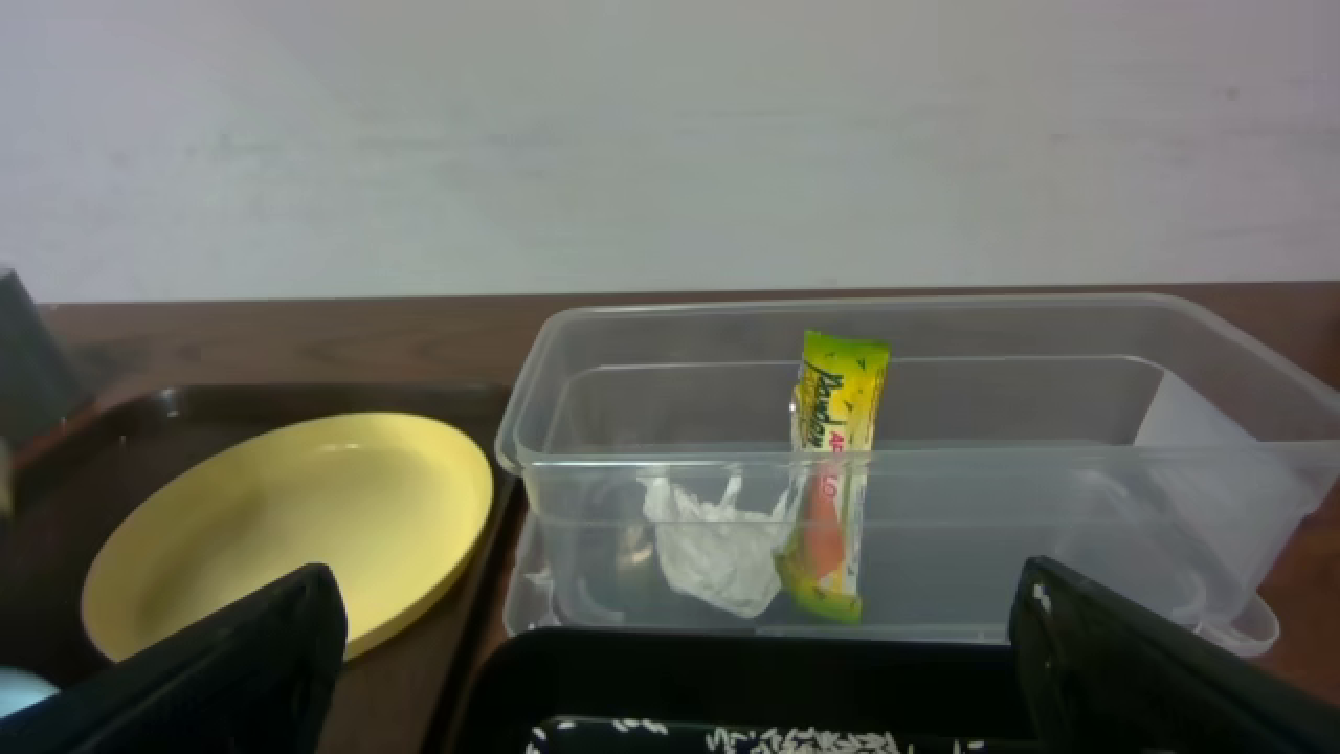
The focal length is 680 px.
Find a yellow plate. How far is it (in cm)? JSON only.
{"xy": [356, 491], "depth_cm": 38.2}
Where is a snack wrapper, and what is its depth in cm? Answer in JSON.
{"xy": [834, 398], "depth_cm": 32.4}
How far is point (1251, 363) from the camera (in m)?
0.281
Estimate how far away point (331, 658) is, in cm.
9.6
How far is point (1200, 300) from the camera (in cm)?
56.2
